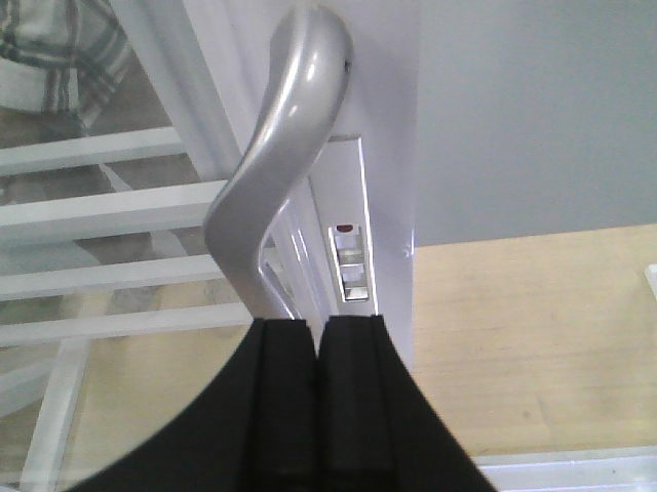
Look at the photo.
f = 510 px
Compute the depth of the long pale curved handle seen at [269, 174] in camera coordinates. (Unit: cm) 20.7
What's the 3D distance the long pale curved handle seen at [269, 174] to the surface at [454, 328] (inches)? 42.5
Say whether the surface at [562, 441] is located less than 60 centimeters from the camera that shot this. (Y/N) N
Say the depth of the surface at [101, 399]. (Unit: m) 1.078
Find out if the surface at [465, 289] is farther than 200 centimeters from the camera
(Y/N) N
